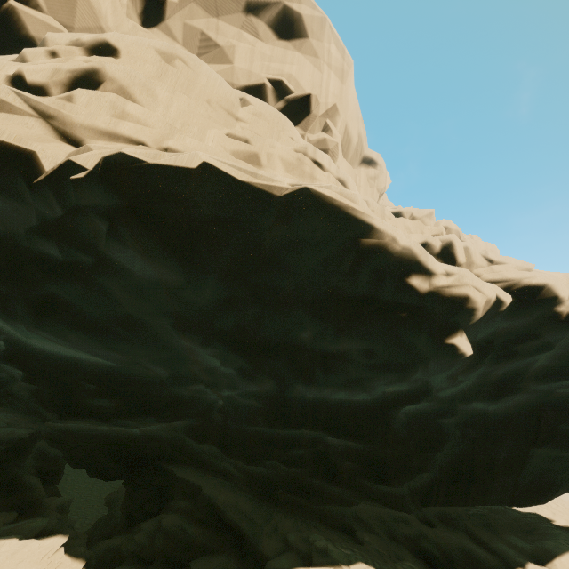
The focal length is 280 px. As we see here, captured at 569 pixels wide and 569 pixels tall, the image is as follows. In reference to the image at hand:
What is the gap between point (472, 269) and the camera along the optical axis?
854 centimetres

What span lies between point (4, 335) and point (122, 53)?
29.3 ft

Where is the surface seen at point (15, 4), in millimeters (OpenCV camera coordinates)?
(-11565, -12024, 12234)

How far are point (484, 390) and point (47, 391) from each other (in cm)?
1417

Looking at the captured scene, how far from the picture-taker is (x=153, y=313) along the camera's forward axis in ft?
21.9

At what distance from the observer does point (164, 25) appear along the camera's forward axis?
1703cm

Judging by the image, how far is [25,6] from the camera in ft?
41.1

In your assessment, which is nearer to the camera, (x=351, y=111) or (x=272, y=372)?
(x=272, y=372)

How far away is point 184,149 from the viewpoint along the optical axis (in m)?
5.97

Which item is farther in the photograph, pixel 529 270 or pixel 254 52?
pixel 254 52

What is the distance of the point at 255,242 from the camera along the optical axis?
5574 millimetres

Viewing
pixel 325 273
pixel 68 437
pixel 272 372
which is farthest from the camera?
pixel 68 437

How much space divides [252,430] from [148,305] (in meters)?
5.63

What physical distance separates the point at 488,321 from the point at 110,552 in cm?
1391

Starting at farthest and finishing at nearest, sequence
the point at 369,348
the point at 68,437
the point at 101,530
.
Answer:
the point at 101,530 → the point at 68,437 → the point at 369,348

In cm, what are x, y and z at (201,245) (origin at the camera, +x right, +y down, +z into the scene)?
(-158, -74, 541)

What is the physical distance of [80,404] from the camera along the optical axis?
30.6ft

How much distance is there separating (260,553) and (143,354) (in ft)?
22.3

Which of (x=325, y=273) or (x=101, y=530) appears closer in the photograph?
(x=325, y=273)

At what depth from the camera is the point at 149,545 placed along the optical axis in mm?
8961

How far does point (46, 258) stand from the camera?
228 inches

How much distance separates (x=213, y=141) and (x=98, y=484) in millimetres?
41647

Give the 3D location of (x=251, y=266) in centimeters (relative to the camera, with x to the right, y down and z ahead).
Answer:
(-68, -37, 580)
